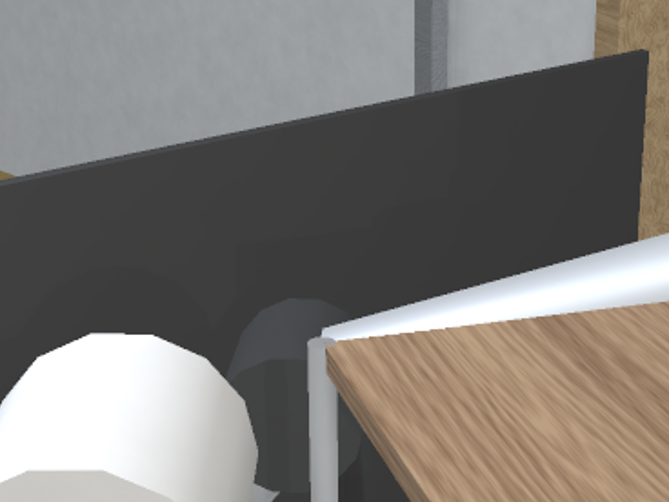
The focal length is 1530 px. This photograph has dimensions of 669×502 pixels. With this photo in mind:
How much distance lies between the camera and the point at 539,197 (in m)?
1.15

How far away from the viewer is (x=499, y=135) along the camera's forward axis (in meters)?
1.10

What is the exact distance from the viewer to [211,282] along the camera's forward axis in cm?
96.9

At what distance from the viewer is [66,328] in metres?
0.91

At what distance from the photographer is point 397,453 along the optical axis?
0.43 m

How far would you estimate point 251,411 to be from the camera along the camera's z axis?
2.482 feet

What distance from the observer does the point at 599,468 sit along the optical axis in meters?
0.42

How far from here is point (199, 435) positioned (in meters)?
0.55

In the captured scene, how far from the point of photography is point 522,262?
3.780 feet
